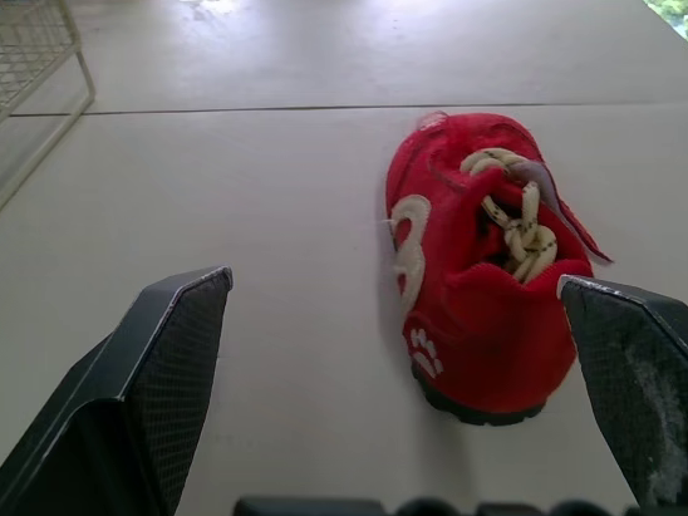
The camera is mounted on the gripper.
Pixel column 499, row 324 closer than 200 mm to the lens?
Answer: Yep
Pixel column 525, row 305 closer than 81 mm to the lens?
Answer: Nope
Pixel column 376, row 201 closer than 550 mm to the lens?
Answer: Yep
Pixel column 378, row 299 closer than 100 mm to the lens?
Answer: Nope
Pixel column 381, row 78 closer than 200 mm to the lens?
Answer: Nope
Pixel column 412, row 256 closer than 80 mm to the lens?
Answer: Nope
